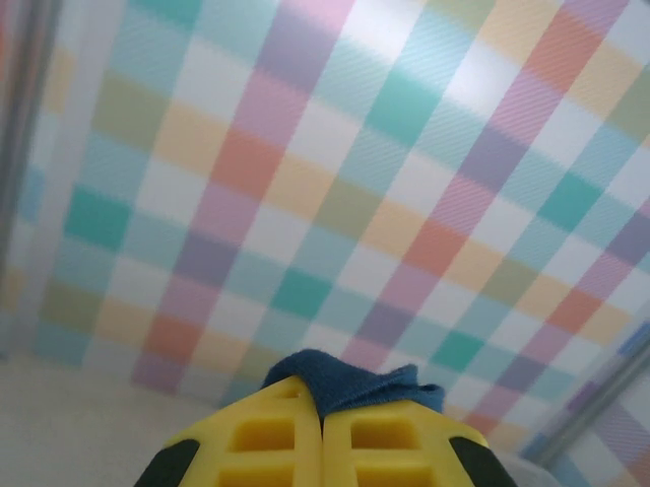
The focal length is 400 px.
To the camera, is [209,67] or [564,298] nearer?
[209,67]

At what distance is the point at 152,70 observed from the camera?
0.535 m

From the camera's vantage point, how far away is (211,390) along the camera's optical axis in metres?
0.773

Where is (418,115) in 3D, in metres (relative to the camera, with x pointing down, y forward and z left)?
(-0.195, 0.598, -0.150)

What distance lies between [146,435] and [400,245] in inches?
21.23

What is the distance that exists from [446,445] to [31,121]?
0.655m

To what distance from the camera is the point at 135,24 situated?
1.678ft

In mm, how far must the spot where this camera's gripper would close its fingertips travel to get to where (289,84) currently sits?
539

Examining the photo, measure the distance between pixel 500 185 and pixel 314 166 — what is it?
0.313 meters

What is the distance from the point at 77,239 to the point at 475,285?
68.7 cm

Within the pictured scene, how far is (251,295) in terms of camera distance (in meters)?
0.697

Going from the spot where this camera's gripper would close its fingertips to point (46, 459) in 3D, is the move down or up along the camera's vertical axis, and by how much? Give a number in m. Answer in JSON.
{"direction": "down", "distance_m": 0.273}

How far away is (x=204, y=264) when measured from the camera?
26.07 inches

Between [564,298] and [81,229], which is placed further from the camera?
[564,298]

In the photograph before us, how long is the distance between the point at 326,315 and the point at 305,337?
0.062 meters

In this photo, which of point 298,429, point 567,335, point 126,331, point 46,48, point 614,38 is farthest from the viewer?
point 567,335

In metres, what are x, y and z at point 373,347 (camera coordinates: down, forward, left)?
(0.200, 0.775, -0.105)

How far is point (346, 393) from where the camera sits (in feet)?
0.256

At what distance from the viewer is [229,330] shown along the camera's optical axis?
721 millimetres

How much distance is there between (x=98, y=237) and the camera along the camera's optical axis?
2.046 ft

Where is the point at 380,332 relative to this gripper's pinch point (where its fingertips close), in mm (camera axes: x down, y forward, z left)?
(132, 669, -116)

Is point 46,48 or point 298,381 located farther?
point 46,48

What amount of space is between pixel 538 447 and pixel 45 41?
1241 mm

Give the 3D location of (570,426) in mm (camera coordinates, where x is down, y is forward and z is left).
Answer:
(423, 916, -583)

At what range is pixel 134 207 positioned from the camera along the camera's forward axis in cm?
61.0

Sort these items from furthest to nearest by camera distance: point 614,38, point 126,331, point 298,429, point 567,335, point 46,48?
point 567,335
point 126,331
point 614,38
point 46,48
point 298,429

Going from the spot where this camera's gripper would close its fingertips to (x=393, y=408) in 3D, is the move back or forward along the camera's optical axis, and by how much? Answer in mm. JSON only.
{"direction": "back", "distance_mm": 20}
